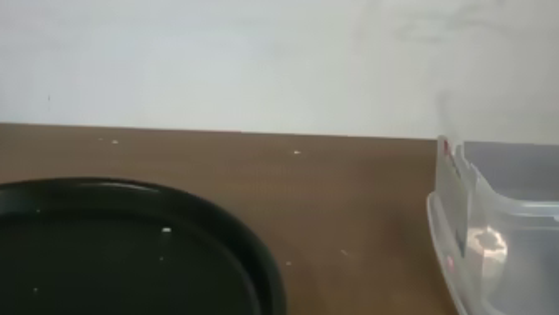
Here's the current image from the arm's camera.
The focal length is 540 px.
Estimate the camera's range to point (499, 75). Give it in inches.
About 22.5 in
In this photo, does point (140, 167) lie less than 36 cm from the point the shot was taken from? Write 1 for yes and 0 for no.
0
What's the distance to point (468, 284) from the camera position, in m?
About 0.332 m
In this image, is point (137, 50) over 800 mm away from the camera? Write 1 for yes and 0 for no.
0
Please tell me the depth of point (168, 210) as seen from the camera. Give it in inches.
About 18.0 in
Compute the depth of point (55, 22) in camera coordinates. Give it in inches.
About 24.1 in
